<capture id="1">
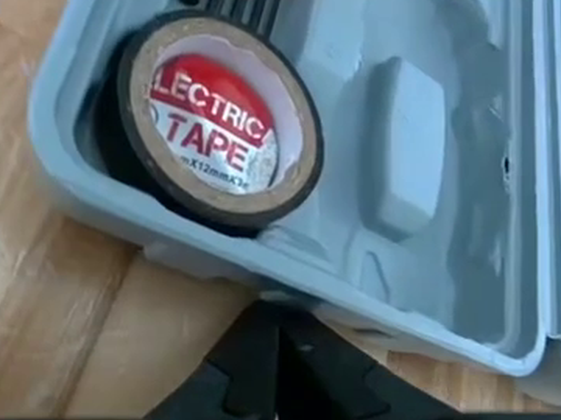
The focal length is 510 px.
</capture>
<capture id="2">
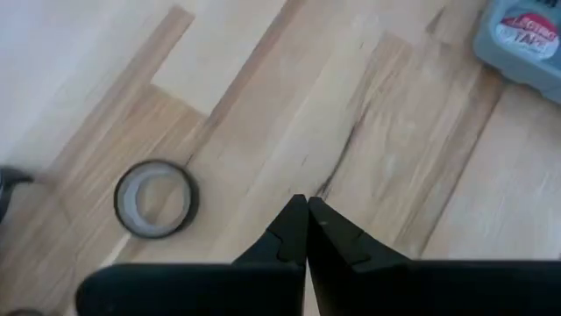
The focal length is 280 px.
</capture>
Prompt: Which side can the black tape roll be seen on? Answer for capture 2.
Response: left

